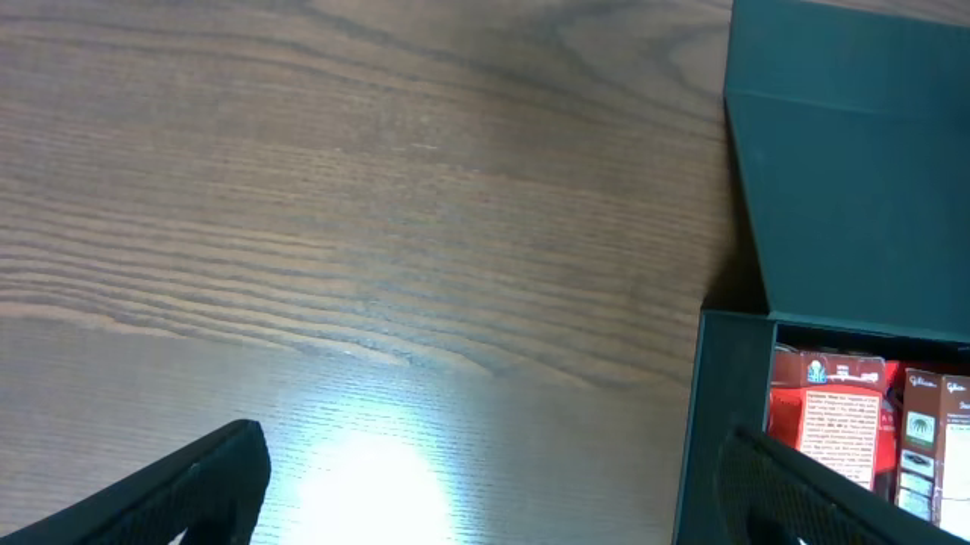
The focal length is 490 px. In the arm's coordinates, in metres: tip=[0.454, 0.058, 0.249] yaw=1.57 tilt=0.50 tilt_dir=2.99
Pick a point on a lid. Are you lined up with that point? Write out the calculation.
Lid: pixel (846, 88)
Going straight down, the gripper lands at: (457, 333)
Error right in the image ≈ 0.293 m
Error up in the image ≈ 0.188 m
Image right, in the arm's axes = (cos(yaw), sin(yaw)) = (cos(1.57), sin(1.57)) = (0.001, 1.000)
Image up, in the arm's axes = (-sin(yaw), cos(yaw)) = (-1.000, 0.001)
Move = error right × image right + error up × image up = 0.293 × (0.001, 1.000) + 0.188 × (-1.000, 0.001) = (-0.188, 0.293) m
Target = tip + move = (0.454, 0.058) + (-0.188, 0.293) = (0.266, 0.351) m
Length of the move = √((-0.188)² + 0.293²) = 0.348 m
Lined up (within 0.02 m)? 0.348 ≥ 0.02, so no
